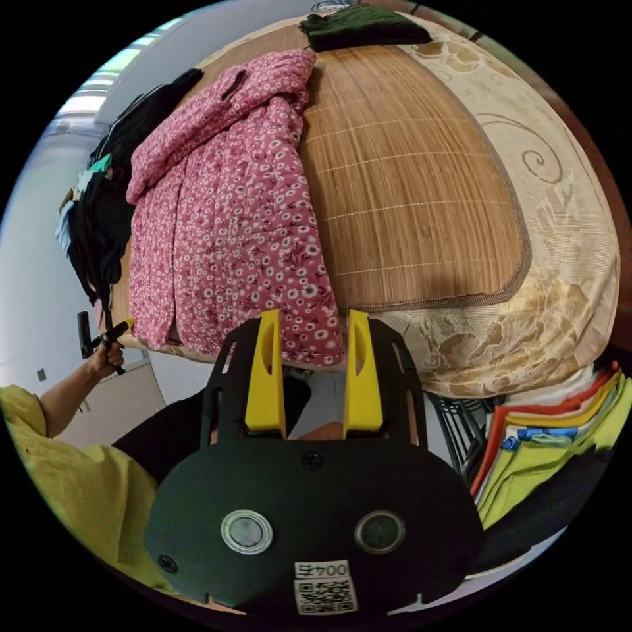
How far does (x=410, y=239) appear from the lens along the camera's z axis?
0.207 metres

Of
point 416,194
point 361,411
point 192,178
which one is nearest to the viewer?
point 361,411

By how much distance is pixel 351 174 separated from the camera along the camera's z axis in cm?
21.1

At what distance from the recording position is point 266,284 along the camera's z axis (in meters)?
0.231

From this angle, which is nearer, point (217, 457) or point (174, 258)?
point (217, 457)

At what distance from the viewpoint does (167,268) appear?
33.4 centimetres

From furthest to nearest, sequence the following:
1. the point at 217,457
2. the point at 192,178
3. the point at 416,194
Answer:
1. the point at 192,178
2. the point at 416,194
3. the point at 217,457

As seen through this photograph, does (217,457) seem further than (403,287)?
No

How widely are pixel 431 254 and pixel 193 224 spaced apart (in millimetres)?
411

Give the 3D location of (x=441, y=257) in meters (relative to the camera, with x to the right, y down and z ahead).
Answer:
(0.159, -0.083, 0.198)

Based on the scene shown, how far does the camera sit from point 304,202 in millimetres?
193

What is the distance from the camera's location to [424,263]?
0.681 ft

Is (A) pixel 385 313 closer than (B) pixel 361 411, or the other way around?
(B) pixel 361 411

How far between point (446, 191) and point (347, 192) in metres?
0.140

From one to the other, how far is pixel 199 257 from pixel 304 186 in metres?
0.227

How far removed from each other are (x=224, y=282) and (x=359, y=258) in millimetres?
212

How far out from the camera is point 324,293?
0.652ft

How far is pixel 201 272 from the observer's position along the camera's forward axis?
290mm

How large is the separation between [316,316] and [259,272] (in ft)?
0.330

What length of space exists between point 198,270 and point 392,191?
343mm

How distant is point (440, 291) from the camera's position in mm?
208

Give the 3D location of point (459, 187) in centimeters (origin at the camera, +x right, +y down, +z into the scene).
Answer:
(19.5, -18.4, 16.6)

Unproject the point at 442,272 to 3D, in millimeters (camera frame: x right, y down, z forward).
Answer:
(161, -63, 201)
